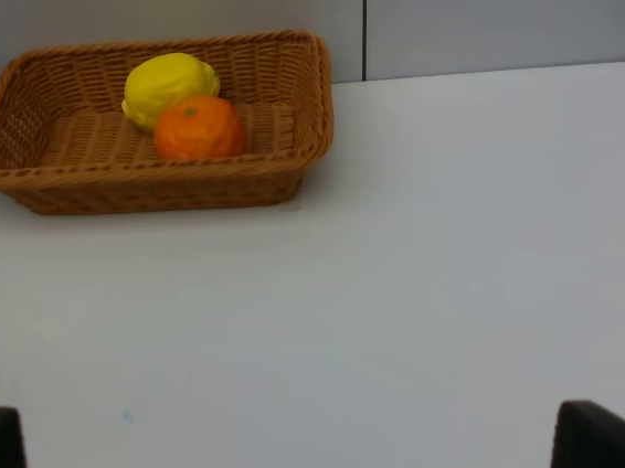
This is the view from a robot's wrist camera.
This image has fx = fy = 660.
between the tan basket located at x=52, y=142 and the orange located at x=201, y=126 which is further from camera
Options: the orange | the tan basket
the tan basket

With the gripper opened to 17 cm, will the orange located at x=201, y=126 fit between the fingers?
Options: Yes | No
Yes

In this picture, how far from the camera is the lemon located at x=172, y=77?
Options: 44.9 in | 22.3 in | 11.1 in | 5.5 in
22.3 in

